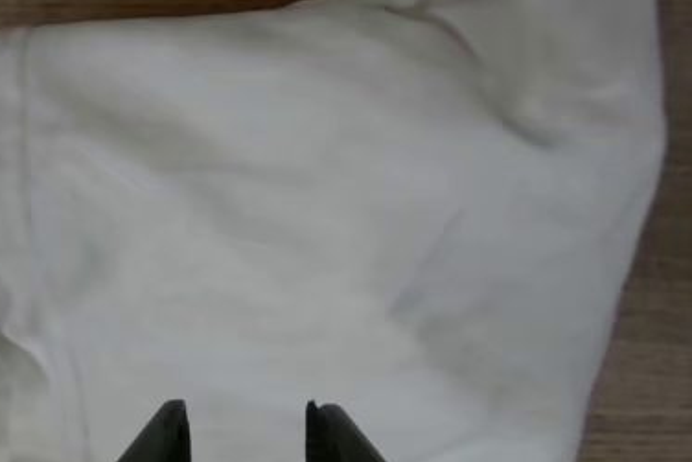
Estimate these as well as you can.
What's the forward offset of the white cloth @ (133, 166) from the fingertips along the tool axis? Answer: 3.8 in
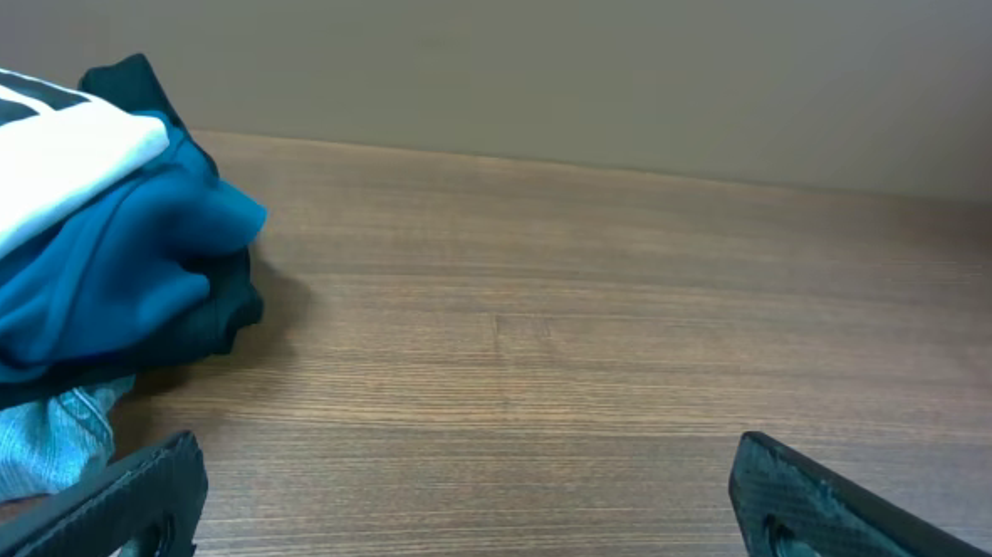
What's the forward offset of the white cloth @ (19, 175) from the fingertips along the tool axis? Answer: 6.0 in
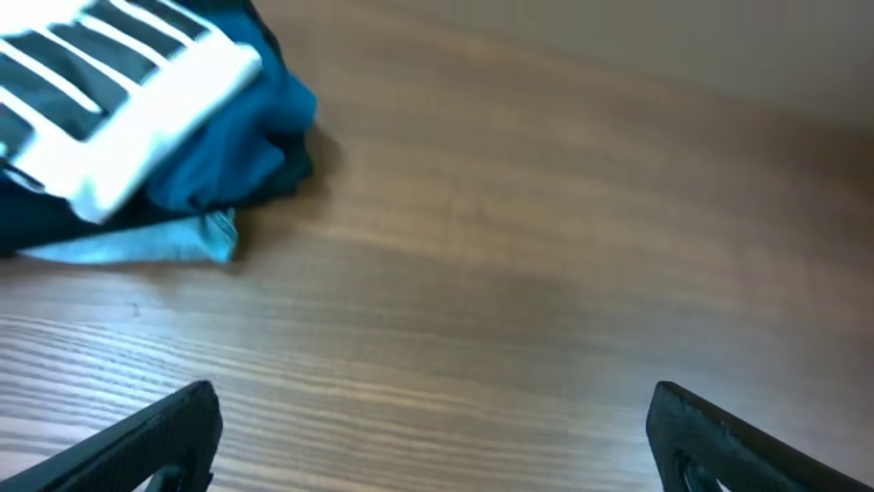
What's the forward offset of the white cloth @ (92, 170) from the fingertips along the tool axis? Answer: 8.6 in
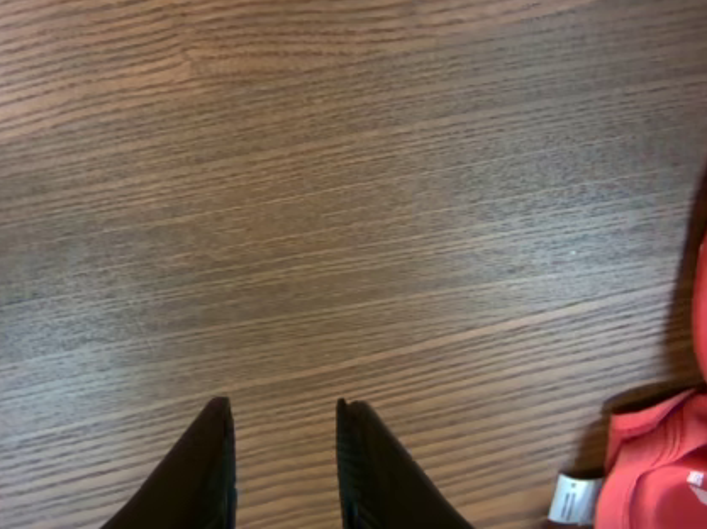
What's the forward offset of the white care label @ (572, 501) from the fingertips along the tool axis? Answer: 4.8 in
